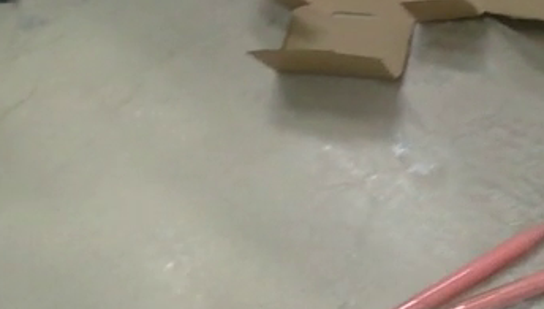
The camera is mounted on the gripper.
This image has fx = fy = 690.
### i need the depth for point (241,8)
The depth is 20.7 inches.

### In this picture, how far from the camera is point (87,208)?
18.3 inches from the camera.

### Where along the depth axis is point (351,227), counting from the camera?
Its depth is about 16.1 inches.

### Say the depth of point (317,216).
16.5 inches, roughly.

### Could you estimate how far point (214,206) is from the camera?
I'd say 17.4 inches.

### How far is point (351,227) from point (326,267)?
Estimated: 1.1 inches.

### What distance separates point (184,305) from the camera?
About 16.2 inches.

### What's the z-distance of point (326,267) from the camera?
Roughly 15.7 inches.

